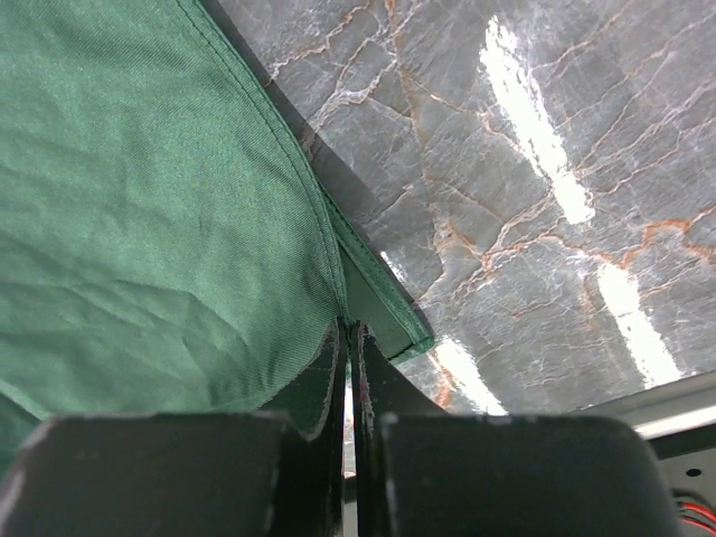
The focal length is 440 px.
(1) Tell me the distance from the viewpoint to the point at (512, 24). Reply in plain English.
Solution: From the lens, the point at (512, 24) is about 12.2 centimeters away.
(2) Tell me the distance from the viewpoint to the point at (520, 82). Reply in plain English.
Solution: From the lens, the point at (520, 82) is about 13.0 centimeters away.
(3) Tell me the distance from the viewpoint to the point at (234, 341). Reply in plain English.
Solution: From the lens, the point at (234, 341) is about 19.1 centimeters away.
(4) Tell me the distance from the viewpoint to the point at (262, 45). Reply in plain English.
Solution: From the lens, the point at (262, 45) is about 13.5 centimeters away.
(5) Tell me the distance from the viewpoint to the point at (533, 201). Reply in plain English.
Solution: From the lens, the point at (533, 201) is about 14.9 centimeters away.
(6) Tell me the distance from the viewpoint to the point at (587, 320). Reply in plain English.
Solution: From the lens, the point at (587, 320) is about 17.2 centimeters away.
